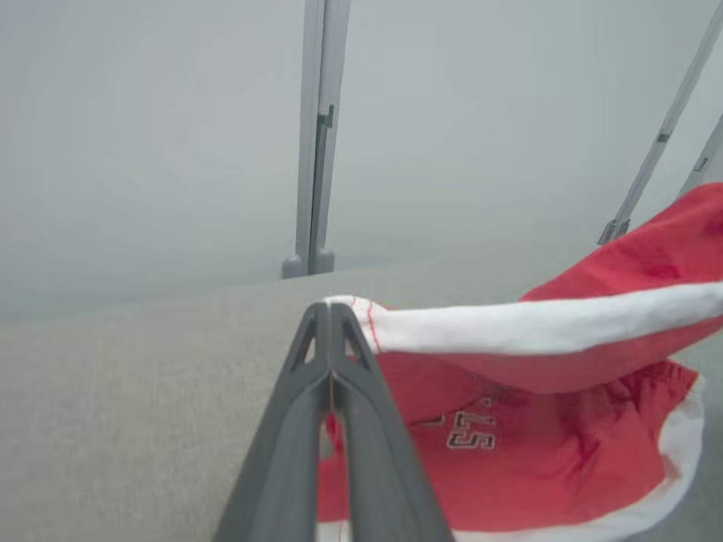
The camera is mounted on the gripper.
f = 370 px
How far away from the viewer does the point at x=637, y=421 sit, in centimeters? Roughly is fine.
about 24 cm

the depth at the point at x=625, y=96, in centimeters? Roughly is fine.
about 91 cm

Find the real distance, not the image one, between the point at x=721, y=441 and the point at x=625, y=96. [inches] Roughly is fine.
about 36 in

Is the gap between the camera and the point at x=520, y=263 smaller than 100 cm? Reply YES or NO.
YES

